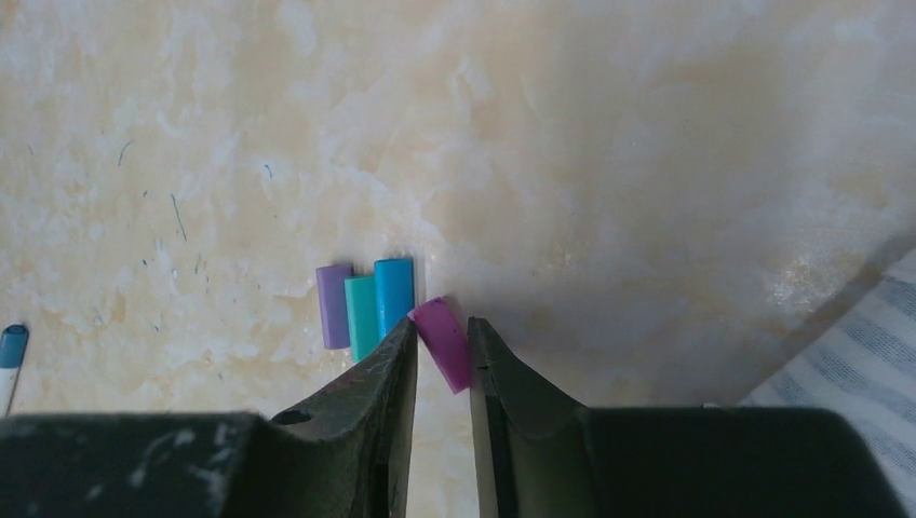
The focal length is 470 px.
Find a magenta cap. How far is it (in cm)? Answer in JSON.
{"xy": [440, 331], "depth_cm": 15.1}
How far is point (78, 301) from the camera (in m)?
0.274
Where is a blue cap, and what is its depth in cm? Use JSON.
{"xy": [14, 339], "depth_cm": 30.4}
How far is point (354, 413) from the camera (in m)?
0.075
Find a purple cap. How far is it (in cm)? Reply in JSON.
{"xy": [328, 274], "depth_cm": 17.0}
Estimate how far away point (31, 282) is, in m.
0.300
